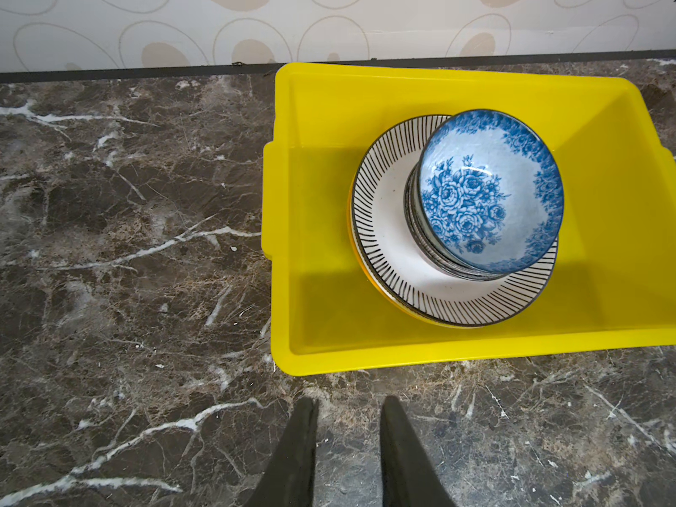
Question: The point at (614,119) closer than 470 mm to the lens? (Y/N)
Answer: Y

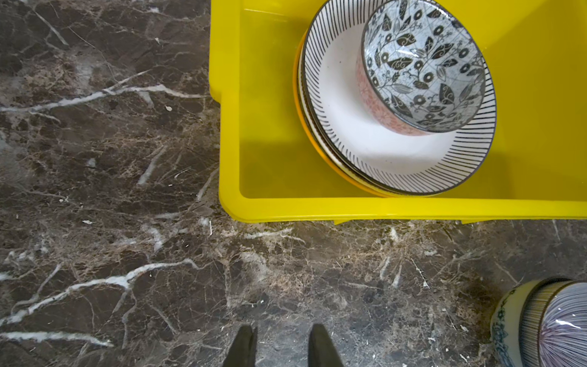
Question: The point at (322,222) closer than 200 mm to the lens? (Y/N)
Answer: N

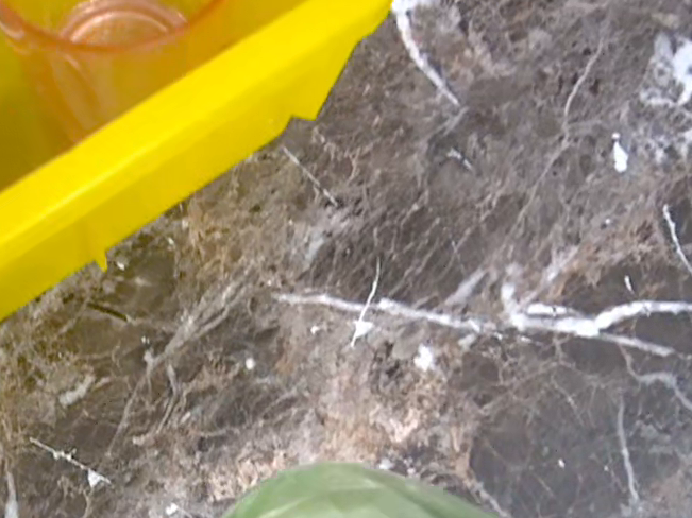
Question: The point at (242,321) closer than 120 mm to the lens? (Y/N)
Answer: N

